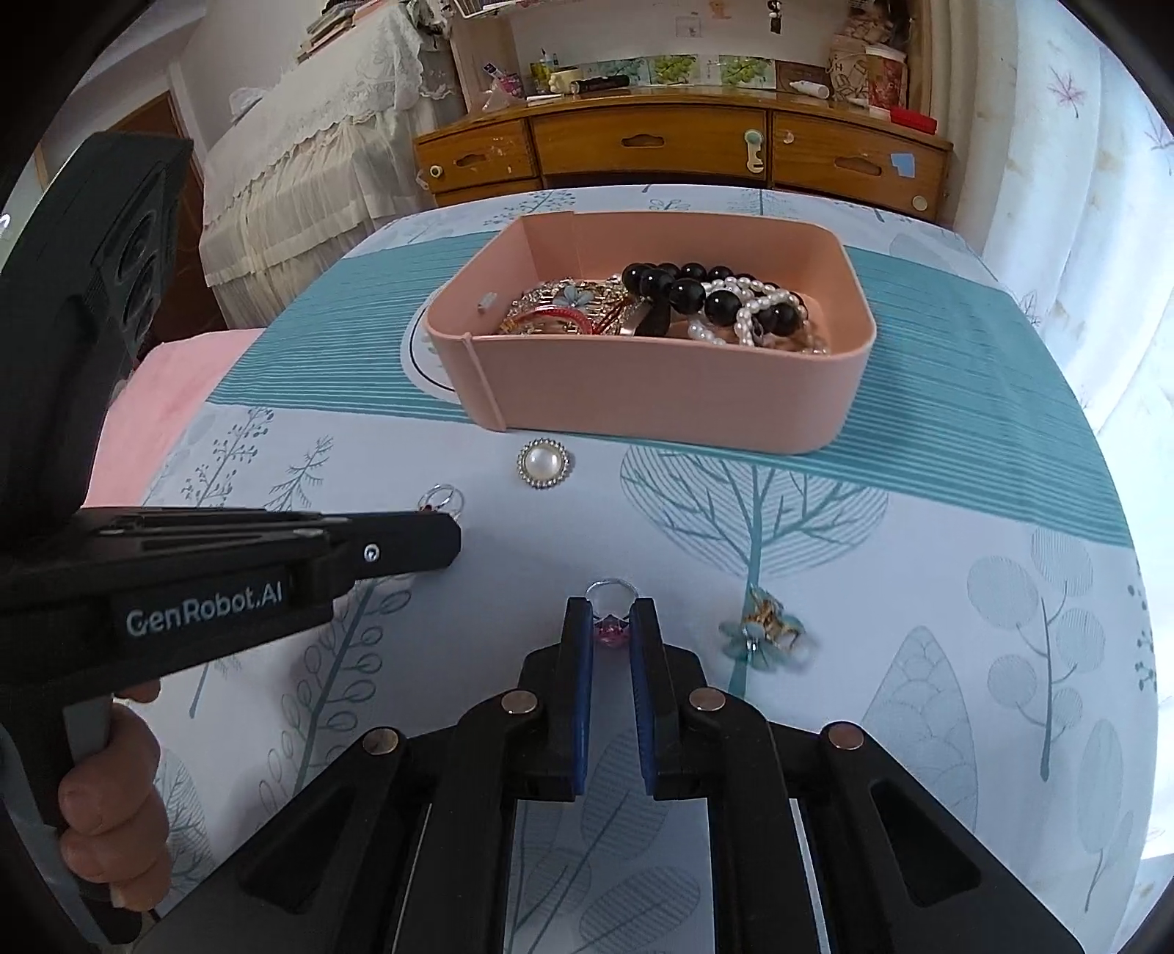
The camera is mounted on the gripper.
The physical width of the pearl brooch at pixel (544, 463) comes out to 0.02 m.
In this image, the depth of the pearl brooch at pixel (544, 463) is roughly 0.19 m.
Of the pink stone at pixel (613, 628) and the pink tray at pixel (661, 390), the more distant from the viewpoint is the pink tray.
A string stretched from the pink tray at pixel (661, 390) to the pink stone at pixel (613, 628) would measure 0.09 m.
